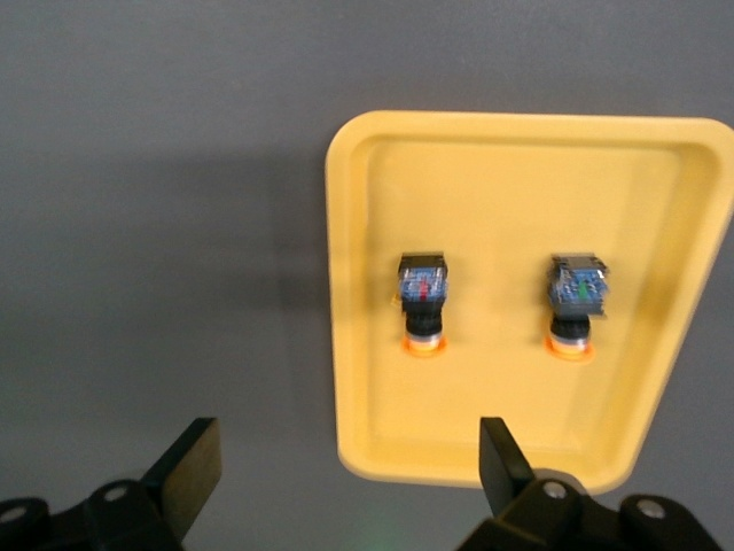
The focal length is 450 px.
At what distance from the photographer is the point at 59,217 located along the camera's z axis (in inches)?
14.22

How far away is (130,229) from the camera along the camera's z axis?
0.36 m

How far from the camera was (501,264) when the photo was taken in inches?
13.61

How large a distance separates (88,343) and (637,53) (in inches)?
19.72

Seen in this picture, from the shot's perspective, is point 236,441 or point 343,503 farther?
point 343,503

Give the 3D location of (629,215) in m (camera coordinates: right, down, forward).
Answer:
(0.188, -0.045, 0.320)

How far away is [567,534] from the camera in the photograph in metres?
0.09

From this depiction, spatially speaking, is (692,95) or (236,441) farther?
(236,441)

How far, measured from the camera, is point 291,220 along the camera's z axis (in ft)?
1.13

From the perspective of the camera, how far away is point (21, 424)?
1.561ft

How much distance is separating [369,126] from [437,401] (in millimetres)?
256

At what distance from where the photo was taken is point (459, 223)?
333mm

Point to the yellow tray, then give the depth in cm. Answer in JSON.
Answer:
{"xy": [505, 172], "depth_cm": 31.4}

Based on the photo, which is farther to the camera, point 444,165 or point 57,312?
point 57,312

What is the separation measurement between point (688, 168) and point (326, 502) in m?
0.46

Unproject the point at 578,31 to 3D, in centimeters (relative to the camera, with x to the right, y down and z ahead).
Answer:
(12.9, -15.2, 27.2)

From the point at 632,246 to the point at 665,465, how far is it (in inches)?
9.60

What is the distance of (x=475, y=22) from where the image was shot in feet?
0.90
